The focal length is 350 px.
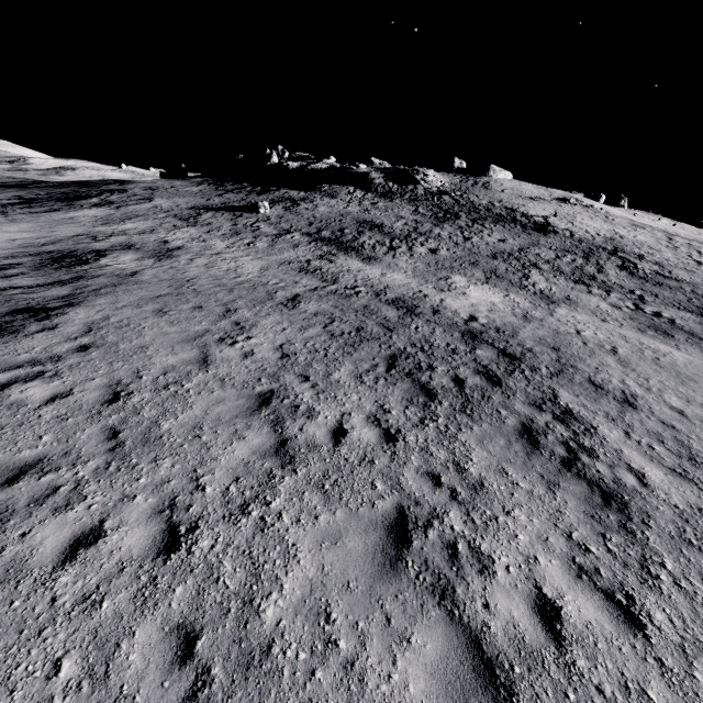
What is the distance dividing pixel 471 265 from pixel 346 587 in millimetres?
22730

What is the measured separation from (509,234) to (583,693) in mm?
34089

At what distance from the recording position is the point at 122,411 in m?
7.02

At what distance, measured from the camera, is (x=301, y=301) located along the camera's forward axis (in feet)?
47.2

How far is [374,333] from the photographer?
12016 mm

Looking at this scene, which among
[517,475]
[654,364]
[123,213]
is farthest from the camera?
[123,213]

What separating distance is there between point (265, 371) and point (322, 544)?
509cm

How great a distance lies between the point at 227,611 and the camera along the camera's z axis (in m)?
3.90

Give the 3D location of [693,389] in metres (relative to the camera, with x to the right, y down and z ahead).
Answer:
(10.27, 1.14, 10.55)

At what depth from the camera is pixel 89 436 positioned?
627 cm

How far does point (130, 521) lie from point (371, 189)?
2007 inches

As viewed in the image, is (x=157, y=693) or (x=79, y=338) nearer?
(x=157, y=693)

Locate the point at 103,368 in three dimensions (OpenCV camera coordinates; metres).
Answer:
(-5.91, 0.41, 8.38)

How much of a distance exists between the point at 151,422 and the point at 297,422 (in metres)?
2.79

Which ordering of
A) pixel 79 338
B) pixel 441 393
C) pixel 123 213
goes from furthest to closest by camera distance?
1. pixel 123 213
2. pixel 79 338
3. pixel 441 393

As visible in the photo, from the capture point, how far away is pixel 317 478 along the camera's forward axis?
5.88 metres

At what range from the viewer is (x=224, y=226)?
2905 centimetres

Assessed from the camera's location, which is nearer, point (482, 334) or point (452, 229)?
point (482, 334)

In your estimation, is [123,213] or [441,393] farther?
[123,213]

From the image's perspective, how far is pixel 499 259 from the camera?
2484 centimetres

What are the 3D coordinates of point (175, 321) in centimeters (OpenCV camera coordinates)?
(-567, -97, 1130)

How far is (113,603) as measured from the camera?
386 centimetres

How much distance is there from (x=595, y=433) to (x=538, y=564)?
4.40 metres
